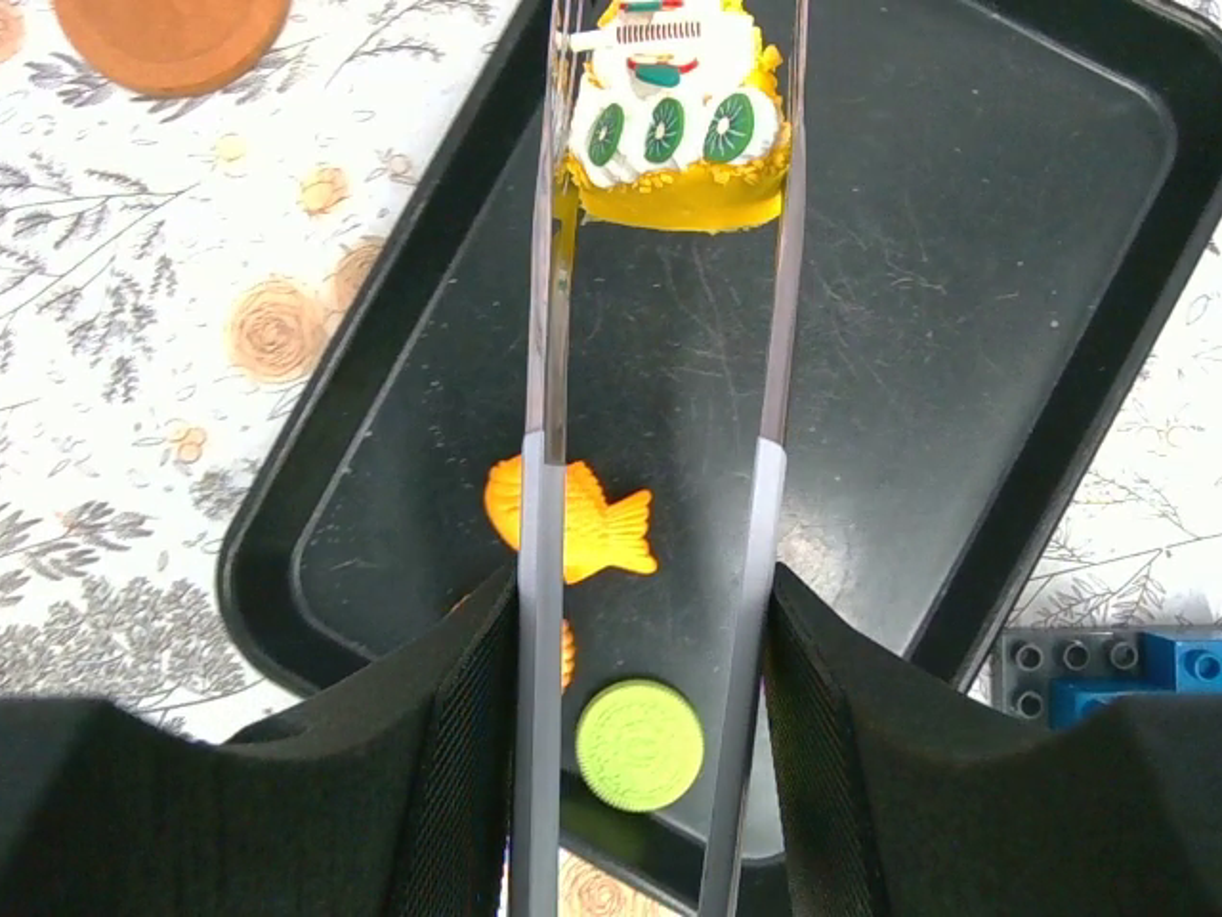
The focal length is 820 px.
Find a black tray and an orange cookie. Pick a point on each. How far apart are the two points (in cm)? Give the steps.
Black tray: pixel (1026, 157), depth ≈ 29.4 cm
Orange cookie: pixel (167, 46), depth ≈ 29.8 cm
Difference in the image plane ≈ 31.6 cm
Depth difference = 29.8 − 29.4 = 0.4 cm
Straight-line distance = √(difference in the image plane² + depth difference²) = √(31.6² + 0.4²) = 31.6 cm
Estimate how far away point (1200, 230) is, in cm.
26.8
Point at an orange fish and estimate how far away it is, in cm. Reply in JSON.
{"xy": [606, 530], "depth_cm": 28.0}
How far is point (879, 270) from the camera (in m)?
0.294
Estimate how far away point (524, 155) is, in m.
0.299
